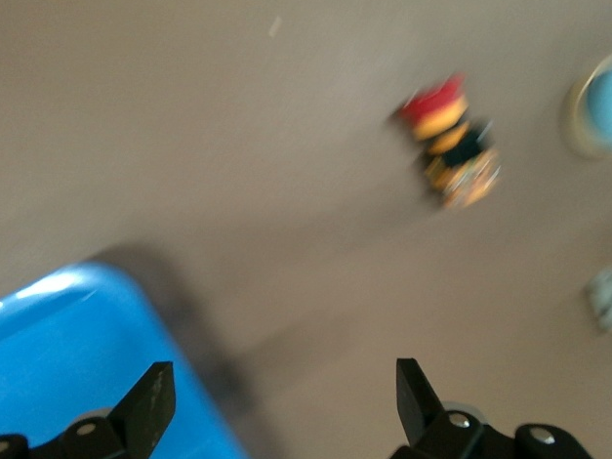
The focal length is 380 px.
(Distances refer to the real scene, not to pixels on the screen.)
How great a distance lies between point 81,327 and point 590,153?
0.393 m

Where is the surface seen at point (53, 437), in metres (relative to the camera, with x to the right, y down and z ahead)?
(-0.176, 0.144, 0.262)

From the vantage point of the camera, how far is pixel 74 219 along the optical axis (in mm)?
249

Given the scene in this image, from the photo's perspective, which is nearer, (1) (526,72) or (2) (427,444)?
(2) (427,444)

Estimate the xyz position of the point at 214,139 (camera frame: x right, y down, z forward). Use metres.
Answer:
(-0.061, -0.060, 0.253)

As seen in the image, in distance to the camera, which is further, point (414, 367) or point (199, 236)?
point (199, 236)

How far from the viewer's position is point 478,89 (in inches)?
10.55

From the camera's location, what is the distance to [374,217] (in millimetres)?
273

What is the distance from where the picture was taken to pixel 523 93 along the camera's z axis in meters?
0.272

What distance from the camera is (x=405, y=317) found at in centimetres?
28.7

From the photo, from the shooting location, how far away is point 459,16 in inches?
10.20

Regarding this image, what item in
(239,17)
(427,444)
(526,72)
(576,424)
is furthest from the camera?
(576,424)

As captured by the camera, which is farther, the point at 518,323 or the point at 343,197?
the point at 518,323

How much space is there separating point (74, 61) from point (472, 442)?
284mm

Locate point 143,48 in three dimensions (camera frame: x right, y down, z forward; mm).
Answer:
(-103, -115, 240)

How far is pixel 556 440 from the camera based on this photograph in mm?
92

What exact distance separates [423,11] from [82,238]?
27.7 centimetres

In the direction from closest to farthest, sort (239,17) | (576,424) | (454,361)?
(239,17), (454,361), (576,424)

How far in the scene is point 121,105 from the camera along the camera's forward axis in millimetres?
243

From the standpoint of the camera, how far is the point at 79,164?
245mm

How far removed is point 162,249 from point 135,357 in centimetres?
7.9

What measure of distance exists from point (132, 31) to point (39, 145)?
3.67 inches

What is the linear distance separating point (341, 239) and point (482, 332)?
139 mm
